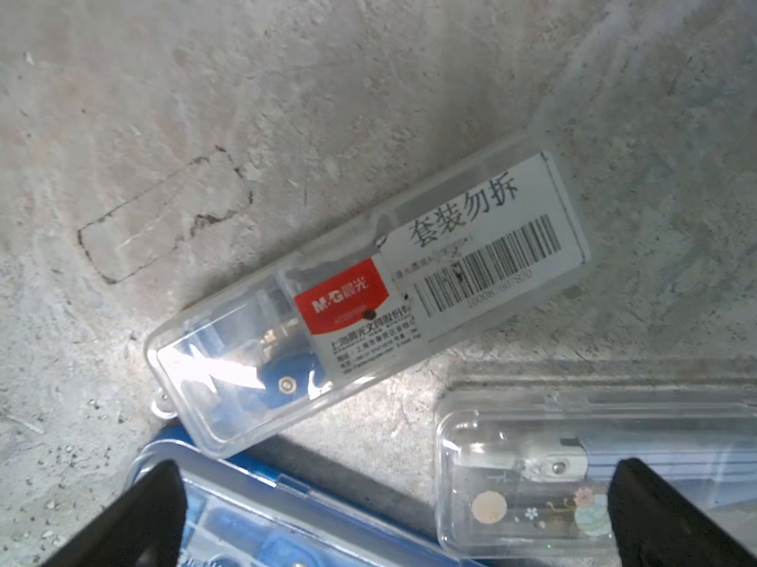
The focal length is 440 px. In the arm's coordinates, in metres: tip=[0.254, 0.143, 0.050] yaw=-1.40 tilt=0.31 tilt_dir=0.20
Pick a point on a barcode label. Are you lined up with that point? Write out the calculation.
Barcode label: at (531, 241)
Spot straight below the gripper: (393, 382)
Offset right in the image ≈ 0.041 m
Offset up in the image ≈ 0.045 m
Image right, in the arm's axes = (cos(yaw), sin(yaw)) = (cos(-1.40), sin(-1.40)) = (0.170, -0.985)
Image up, in the arm's axes = (-sin(yaw), cos(yaw)) = (0.985, 0.170)
Move = offset right × image right + offset up × image up = 0.041 × (0.170, -0.985) + 0.045 × (0.985, 0.170) = (0.051, -0.033) m
Target = tip + move = (0.254, 0.143) + (0.051, -0.033) = (0.305, 0.110) m
Distance to move = √(0.051² + (-0.033)²) = 0.061 m
Lined up (within 0.02 m)? 0.061 ≥ 0.02, so no
